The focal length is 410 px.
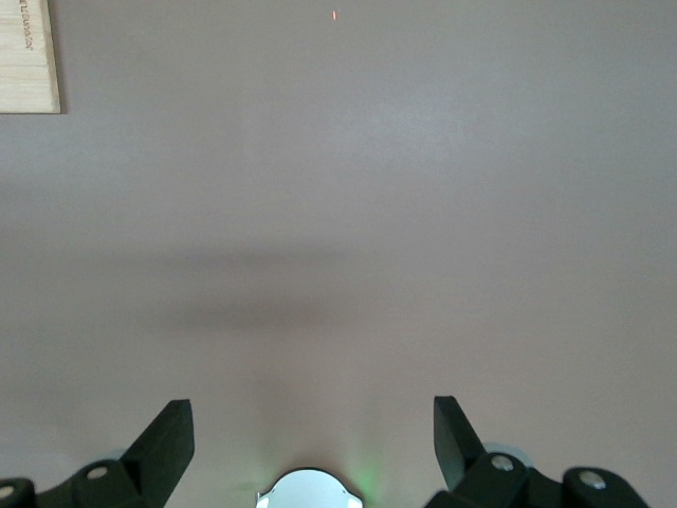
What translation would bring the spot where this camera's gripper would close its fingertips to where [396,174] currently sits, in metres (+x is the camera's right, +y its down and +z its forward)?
(0.095, -0.183, 0.457)

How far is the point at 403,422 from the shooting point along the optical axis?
701mm

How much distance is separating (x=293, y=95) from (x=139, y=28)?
24.3cm

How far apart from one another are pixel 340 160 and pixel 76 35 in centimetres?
42.5

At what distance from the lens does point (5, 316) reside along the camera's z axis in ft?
2.23

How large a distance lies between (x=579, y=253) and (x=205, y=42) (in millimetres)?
649

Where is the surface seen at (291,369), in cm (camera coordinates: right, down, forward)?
(-8.3, 19.2, 68.7)

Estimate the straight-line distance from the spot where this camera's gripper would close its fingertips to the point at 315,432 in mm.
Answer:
599

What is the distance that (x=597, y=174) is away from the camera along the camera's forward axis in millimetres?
614

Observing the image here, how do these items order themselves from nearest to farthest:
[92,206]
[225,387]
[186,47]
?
[186,47] < [92,206] < [225,387]

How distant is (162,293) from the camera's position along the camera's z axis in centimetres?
66.7

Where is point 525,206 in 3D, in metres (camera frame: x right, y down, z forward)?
(0.283, -0.075, 0.626)

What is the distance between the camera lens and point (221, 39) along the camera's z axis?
59.0 cm

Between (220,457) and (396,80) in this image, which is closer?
(396,80)

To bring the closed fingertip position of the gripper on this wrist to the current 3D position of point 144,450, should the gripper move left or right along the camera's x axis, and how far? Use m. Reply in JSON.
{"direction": "left", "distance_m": 0.045}

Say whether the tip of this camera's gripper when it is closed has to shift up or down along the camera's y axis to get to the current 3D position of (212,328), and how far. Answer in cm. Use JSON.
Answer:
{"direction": "down", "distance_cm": 6.1}

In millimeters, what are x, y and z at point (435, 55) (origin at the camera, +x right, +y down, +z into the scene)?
(136, -289, 587)

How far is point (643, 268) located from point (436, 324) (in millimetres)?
336

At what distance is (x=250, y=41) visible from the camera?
58.9cm

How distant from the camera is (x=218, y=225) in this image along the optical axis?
64.3 cm

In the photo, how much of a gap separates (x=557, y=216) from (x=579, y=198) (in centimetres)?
4.1

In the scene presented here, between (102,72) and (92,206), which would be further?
(92,206)

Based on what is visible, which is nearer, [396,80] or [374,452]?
[396,80]

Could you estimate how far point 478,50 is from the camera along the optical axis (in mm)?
584

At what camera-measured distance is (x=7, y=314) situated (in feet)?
2.23

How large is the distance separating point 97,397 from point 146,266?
258 millimetres

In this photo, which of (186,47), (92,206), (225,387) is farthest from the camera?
(225,387)
